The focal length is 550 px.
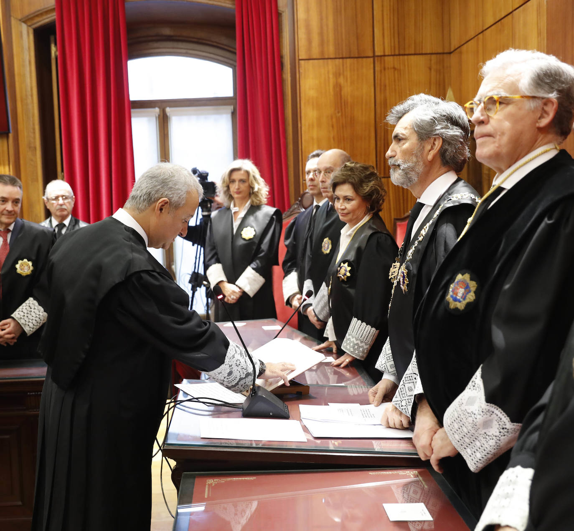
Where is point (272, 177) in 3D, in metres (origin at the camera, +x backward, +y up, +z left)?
(-5.12, 0.82, 0.14)

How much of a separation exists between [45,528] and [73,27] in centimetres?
455

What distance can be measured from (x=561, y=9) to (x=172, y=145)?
3807 mm

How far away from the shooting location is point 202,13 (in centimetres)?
536

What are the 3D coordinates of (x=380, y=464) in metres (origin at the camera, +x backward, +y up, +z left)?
(-1.36, -0.49, -0.23)

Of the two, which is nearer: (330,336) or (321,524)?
(321,524)

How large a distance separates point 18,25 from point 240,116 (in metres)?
2.08

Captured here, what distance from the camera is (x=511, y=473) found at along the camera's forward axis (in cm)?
81

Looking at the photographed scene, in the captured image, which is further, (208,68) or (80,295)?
(208,68)

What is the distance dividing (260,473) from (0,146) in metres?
4.60

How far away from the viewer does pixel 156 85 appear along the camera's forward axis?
18.9ft

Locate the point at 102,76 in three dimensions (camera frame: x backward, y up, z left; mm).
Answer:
(-5051, 1721, 1681)

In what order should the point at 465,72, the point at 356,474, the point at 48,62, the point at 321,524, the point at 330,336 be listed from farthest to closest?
1. the point at 48,62
2. the point at 465,72
3. the point at 330,336
4. the point at 356,474
5. the point at 321,524

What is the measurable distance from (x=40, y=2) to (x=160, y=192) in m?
4.19

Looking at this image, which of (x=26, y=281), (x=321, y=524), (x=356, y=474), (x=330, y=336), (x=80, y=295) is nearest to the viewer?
(x=321, y=524)

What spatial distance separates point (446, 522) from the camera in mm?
1095

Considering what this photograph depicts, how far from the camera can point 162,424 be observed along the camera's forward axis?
4059 mm

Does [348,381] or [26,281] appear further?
[26,281]

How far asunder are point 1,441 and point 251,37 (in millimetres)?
3863

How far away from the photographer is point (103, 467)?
5.37 ft

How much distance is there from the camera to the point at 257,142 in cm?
514

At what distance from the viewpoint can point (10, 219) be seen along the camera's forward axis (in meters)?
3.11

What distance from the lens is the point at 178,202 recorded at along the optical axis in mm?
1780
